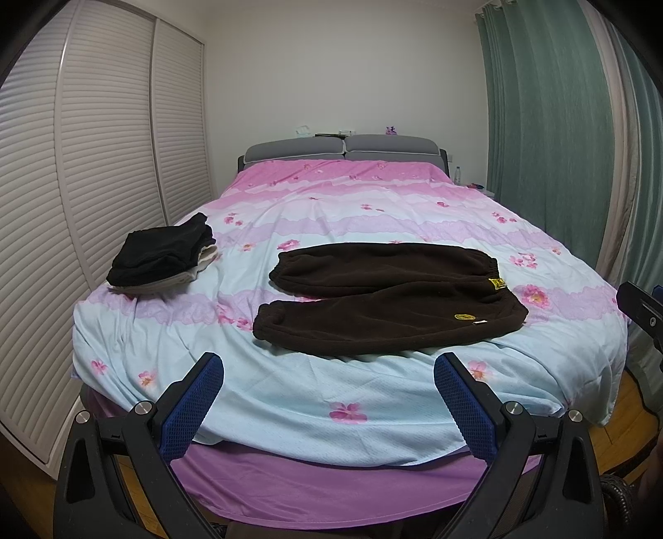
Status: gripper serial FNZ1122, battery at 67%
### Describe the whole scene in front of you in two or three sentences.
I see a bed with a pink, lilac and pale blue floral cover, with dark brown pants spread across it and a small pile of folded black and light-coloured fabric to the left. A white louvered wardrobe stands on the left, and green curtains hang on the right. Two black gripper arms with blue pads reach in from the bottom of the view.

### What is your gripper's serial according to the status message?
The gripper serial is FNZ1122.

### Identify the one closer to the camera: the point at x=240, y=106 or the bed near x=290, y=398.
bed near x=290, y=398

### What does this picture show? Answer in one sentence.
It shows a bedroom seen past two gripper arms with blue pads, with dark brown pants laid out on a floral bed next to a small stack of folded clothes.

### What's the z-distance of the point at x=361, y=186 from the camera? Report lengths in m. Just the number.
1.27

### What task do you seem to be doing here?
Folding clothes on a bed

